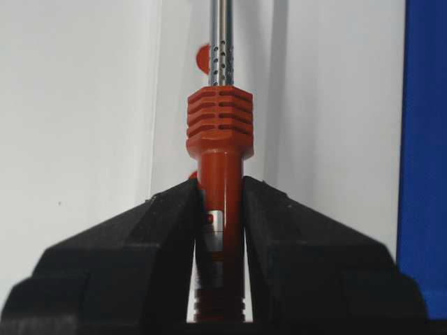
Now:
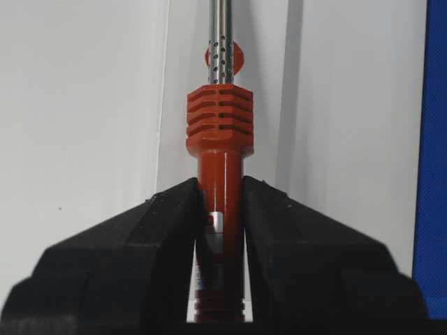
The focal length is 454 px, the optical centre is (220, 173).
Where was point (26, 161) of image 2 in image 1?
[26, 161]
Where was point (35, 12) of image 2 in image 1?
[35, 19]
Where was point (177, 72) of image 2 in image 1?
[170, 75]
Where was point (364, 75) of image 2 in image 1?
[348, 78]
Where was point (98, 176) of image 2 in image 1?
[95, 175]
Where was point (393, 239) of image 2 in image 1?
[378, 234]
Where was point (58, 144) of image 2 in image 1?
[56, 144]
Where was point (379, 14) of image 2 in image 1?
[361, 21]
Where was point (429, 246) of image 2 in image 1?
[412, 241]
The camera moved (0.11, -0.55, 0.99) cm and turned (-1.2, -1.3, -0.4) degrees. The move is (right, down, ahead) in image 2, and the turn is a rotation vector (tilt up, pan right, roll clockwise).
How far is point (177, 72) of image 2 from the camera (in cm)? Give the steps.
In image 1: (170, 75)
Lens distortion: small
With the camera's turn undone = (170, 75) rotated by (1.2, 1.3, 0.4) degrees = (181, 65)
Parallax in y = 65 − 72 = -7 px, too small to triangulate
Depth ≈ 20.8 cm
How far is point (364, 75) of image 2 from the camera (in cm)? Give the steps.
In image 1: (348, 78)
Lens distortion: small
With the camera's turn undone = (348, 78) rotated by (1.2, 1.3, 0.4) degrees = (361, 68)
Parallax in y = 68 − 75 = -7 px, too small to triangulate
Depth ≈ 23.7 cm
